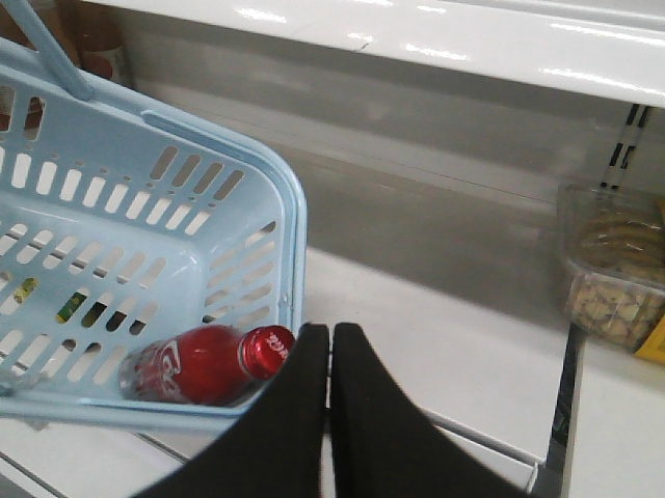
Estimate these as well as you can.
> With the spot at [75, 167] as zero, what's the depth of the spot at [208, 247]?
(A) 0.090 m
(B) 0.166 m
A
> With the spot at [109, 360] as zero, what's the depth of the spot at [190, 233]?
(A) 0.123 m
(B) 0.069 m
B
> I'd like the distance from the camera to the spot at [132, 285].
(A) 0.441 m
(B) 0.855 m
A
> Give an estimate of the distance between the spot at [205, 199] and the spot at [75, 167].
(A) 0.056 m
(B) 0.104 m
B
